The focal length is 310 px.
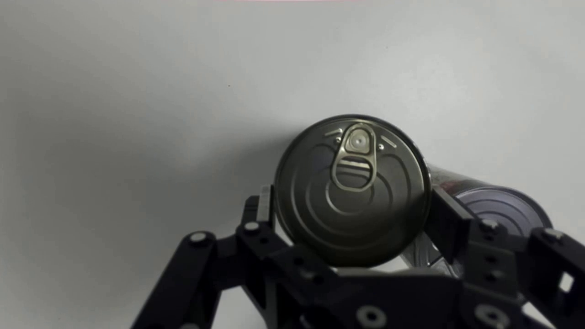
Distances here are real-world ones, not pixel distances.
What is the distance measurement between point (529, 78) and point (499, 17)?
5.6cm

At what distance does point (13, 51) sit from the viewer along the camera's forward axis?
0.836ft

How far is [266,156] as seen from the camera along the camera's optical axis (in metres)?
0.266

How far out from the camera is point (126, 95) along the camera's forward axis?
0.259 meters

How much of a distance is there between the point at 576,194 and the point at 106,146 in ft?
1.326

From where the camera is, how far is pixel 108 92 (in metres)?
0.259

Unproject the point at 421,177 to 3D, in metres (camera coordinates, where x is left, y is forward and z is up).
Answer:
(-0.062, 0.146, -0.006)

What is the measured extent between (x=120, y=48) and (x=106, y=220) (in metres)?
0.146

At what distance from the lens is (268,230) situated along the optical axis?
0.116m

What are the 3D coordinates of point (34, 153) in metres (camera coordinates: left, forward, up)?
(0.215, 0.266, 0.009)

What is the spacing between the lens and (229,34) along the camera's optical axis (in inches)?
9.92

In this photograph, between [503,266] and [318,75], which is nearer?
[503,266]

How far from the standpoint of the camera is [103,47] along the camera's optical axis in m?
0.254

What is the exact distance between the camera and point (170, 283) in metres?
0.090

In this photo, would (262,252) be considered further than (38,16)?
No

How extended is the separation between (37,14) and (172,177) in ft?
0.546

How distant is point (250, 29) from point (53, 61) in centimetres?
16.3

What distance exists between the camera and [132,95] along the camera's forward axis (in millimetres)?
259

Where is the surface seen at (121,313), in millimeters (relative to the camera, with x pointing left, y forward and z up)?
(153, 288, -138)

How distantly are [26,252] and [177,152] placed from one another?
0.165 metres

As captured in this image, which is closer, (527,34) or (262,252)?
(262,252)
